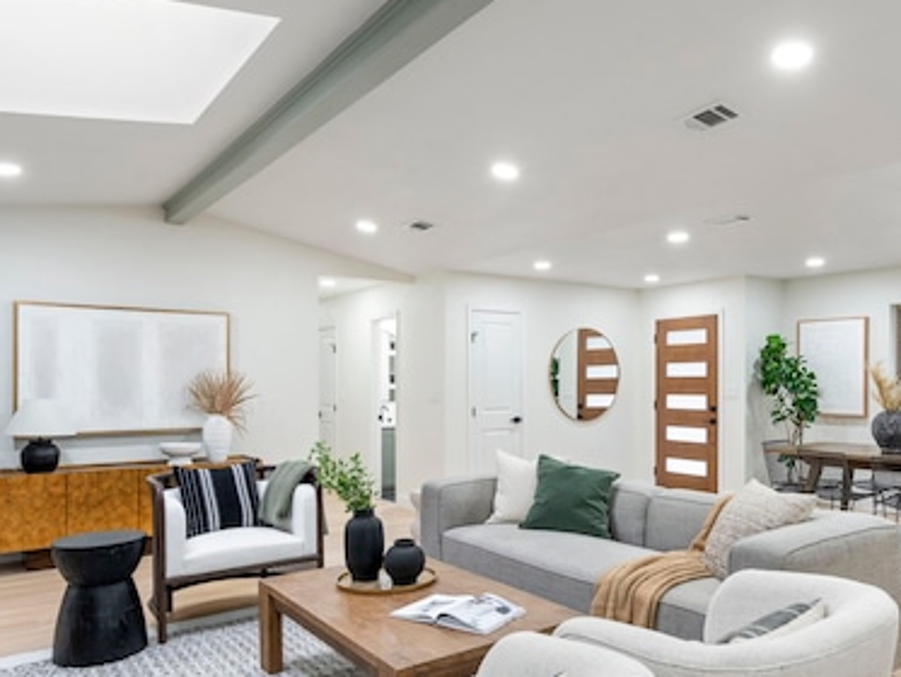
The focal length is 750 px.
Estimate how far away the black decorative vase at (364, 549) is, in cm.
297.1
